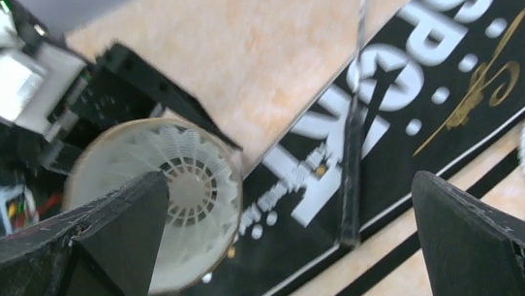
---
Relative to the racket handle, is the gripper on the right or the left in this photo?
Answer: left
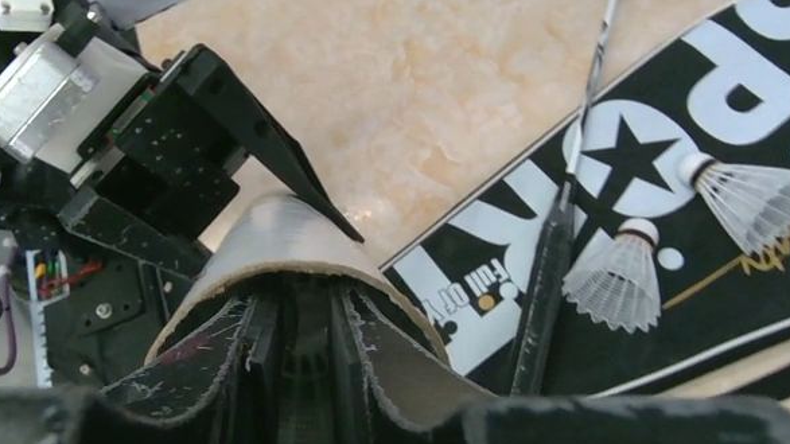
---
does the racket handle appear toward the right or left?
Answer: right
